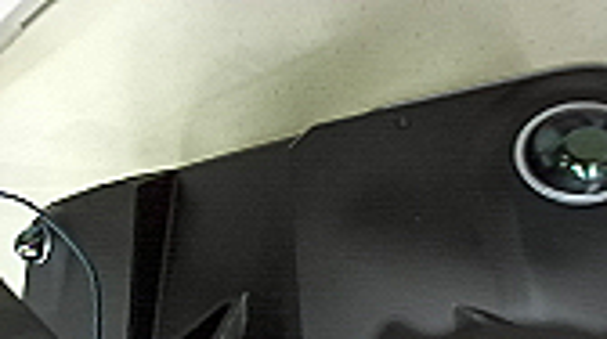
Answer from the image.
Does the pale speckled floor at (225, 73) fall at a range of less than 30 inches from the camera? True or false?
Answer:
True
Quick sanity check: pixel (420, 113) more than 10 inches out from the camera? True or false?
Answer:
False
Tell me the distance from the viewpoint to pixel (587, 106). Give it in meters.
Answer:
0.167 meters
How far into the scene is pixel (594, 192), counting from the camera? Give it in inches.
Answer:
6.5 inches
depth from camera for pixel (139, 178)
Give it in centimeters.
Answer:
37.1 centimeters
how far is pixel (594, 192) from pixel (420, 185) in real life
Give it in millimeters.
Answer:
84 millimeters
